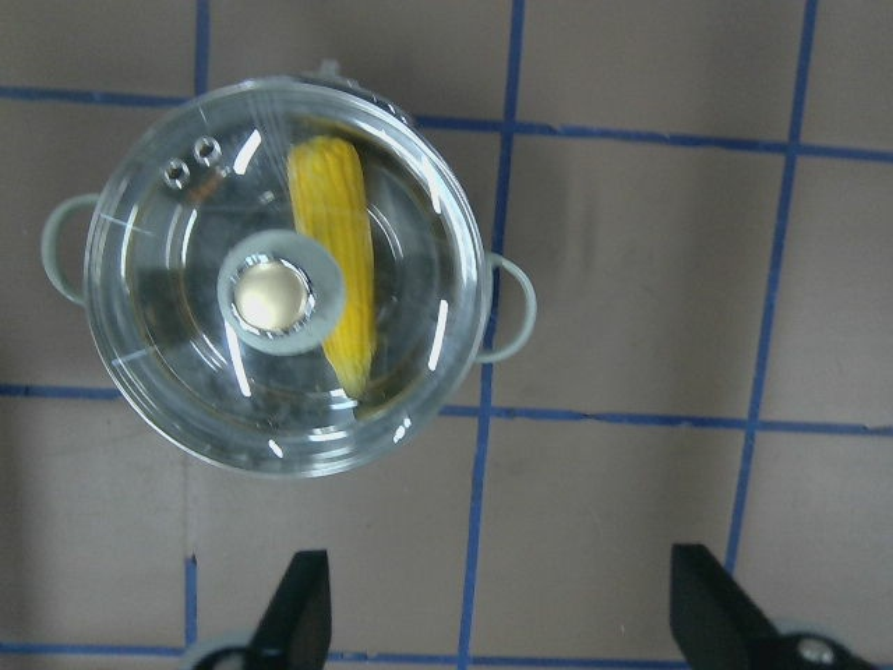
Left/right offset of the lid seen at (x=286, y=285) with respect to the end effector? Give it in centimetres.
9.8 to the left

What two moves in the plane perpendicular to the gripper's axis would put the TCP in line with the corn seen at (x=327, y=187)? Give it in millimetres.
93 to the left, 124 up

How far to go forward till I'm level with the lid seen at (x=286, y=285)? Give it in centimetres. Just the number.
18.8

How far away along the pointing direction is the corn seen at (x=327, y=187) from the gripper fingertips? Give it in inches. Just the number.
11.1

